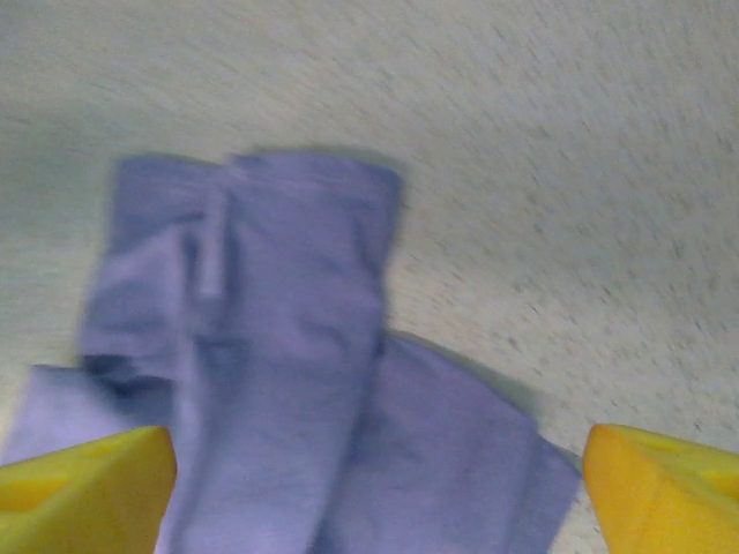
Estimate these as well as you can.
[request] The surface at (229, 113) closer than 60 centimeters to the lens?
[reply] yes
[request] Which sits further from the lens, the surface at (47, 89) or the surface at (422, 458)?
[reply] the surface at (47, 89)
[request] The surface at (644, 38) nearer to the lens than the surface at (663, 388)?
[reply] no
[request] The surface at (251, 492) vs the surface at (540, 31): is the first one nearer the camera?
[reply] yes
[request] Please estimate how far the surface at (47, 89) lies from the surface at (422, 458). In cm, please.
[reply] roughly 38.7 centimeters
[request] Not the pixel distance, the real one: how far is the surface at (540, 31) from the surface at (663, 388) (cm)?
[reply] roughly 22.6 centimeters
